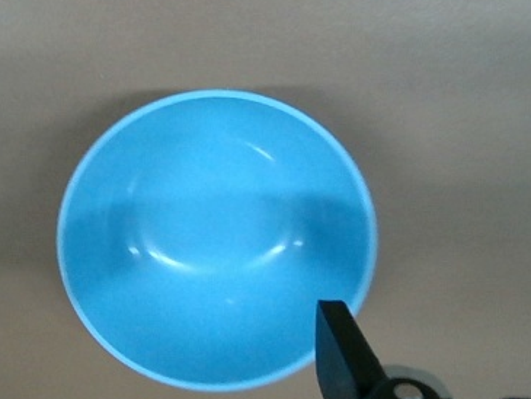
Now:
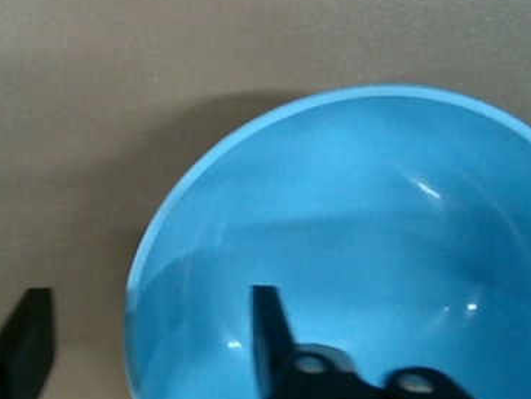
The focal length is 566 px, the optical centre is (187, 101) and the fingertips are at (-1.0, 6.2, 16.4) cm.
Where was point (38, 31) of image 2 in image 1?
[23, 37]
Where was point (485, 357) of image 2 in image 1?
[304, 274]
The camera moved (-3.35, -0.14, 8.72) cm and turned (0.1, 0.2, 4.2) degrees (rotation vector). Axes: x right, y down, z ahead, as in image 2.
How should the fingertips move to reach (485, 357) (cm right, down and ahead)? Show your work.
In image 1: (304, 274)
Lens distortion: small
Without the rotation = (304, 274) rotated by (-0.1, -0.2, -4.2) degrees = (314, 266)
Parallax in x = 314 - 485 = -171 px
Pixels from centre = 314 - 187 = 127 px
Depth = (focal length * move right - pixels from centre * move ahead) / parallax = (566 * (-3.35) - 127 * 8.72) / (-171) = (-1896.1 - 1107.44) / (-171) = -3003.54 / (-171) = 17.6 cm
Right of the camera ≈ 9.4 cm
Down from the camera ≈ 8.1 cm
From the fingertips = (right, down, depth) - fingertips = (9.4, 8.1, 17.6) - (-1.0, 6.2, 16.4) = (10.4, 1.9, 1.2) cm
Would the fingertips close on that exact spot? no
